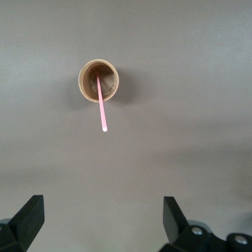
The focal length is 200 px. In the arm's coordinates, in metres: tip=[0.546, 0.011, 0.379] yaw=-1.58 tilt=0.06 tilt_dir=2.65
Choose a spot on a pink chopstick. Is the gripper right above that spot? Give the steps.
Pink chopstick: at (101, 105)
Spot straight below the gripper: (117, 125)
Gap right in the image ≈ -0.027 m
Gap up in the image ≈ 0.063 m
Image right, in the arm's axes = (cos(yaw), sin(yaw)) = (cos(-1.58), sin(-1.58)) = (-0.009, -1.000)
Image up, in the arm's axes = (-sin(yaw), cos(yaw)) = (1.000, -0.009)
Move = gap right × image right + gap up × image up = -0.027 × (-0.009, -1.000) + 0.063 × (1.000, -0.009) = (0.063, 0.026) m
New position = tip + move = (0.546, 0.011) + (0.063, 0.026) = (0.609, 0.037) m
Length of the move = √(0.063² + 0.026²) = 0.068 m
Lined up (within 0.02 m)? 0.068 ≥ 0.02, so no
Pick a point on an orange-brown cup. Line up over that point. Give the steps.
Orange-brown cup: at (107, 84)
Spot straight below the gripper: (117, 125)
Gap right in the image ≈ -0.022 m
Gap up in the image ≈ 0.107 m
Image right, in the arm's axes = (cos(yaw), sin(yaw)) = (cos(-1.58), sin(-1.58)) = (-0.009, -1.000)
Image up, in the arm's axes = (-sin(yaw), cos(yaw)) = (1.000, -0.009)
Move = gap right × image right + gap up × image up = -0.022 × (-0.009, -1.000) + 0.107 × (1.000, -0.009) = (0.107, 0.021) m
New position = tip + move = (0.546, 0.011) + (0.107, 0.021) = (0.653, 0.032) m
Length of the move = √(0.107² + 0.021²) = 0.109 m
Lined up already (within 0.02 m)? 0.109 ≥ 0.02, so no
